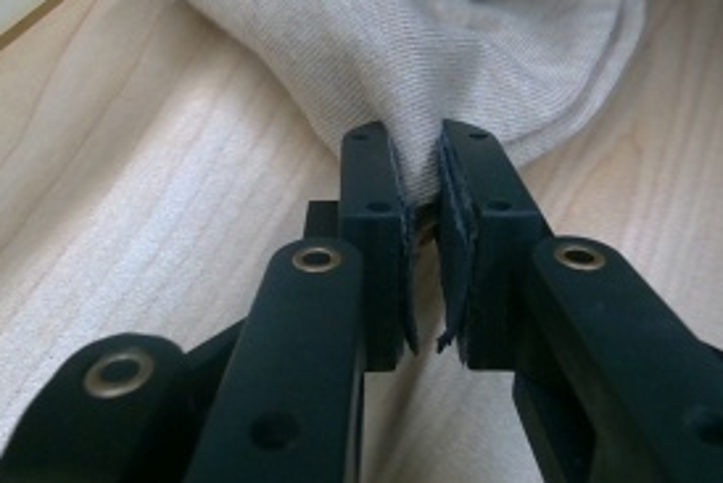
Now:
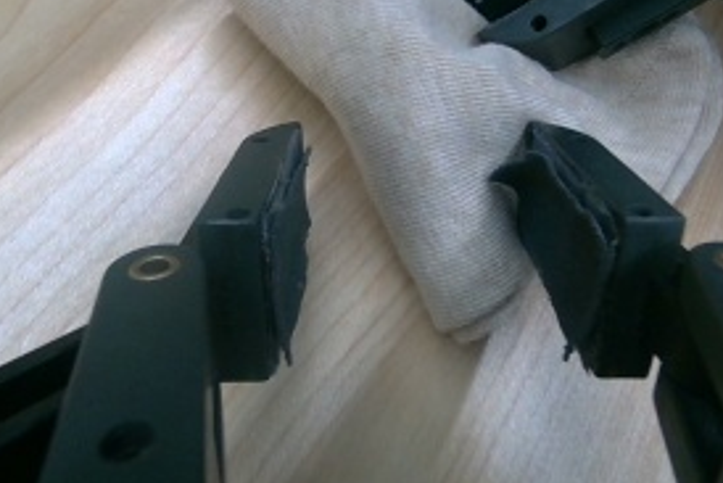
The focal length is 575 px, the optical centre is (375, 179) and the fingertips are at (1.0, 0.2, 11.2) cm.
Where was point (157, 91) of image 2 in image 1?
[171, 178]
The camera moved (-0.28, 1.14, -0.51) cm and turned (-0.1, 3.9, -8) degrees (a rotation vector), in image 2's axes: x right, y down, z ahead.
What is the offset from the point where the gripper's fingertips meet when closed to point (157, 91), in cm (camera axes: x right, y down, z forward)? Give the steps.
Same point in image 1: (171, 178)
Lens distortion: small
Without the rotation = (171, 178) rotated by (0.1, -3.9, 8) degrees = (128, 145)
Shift in y = 145 - 91 = 54 px
Pixels from centre = 145 - 179 = -34 px
Depth = (focal length · move down - pixels from centre · move ahead) / shift = (575 · 1.14 - (-34) · (-0.51)) / 54 = (655.5 - 17.34) / 54 = 638.16 / 54 = 11.8 cm
Right of the camera = (x - centre x) · depth / focal length = (157 - 375) · 11.8 / 575 = -4.5 cm
Down from the camera = (y - centre y) · depth / focal length = (91 - 179) · 11.8 / 575 = -1.8 cm
Offset = (right, down, depth) - fingertips = (-4.5, -1.8, 11.8) - (1.0, 0.2, 11.2) = (-5.5, -2.0, 0.6) cm
Is that point where the fingertips would close? no
